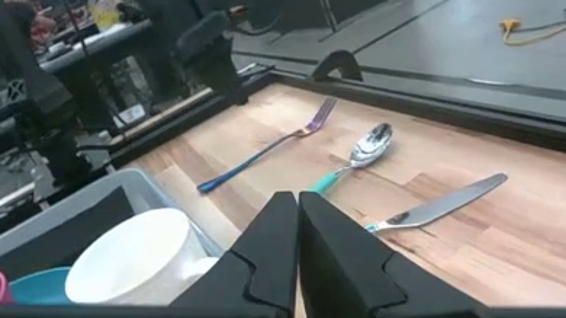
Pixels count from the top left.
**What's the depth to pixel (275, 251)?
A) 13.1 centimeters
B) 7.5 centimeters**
B)

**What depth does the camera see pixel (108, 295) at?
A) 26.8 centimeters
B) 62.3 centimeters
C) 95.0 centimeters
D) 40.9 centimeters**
A)

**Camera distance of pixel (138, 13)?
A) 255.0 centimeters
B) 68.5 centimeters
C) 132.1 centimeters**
C)

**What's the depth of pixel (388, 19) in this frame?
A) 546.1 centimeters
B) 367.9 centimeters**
B)

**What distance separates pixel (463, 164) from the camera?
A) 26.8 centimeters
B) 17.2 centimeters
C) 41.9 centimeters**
C)

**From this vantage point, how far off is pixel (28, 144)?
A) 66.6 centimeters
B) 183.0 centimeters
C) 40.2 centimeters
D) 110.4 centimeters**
A)

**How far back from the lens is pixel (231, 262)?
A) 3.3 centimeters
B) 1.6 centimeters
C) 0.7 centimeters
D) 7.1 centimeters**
D)

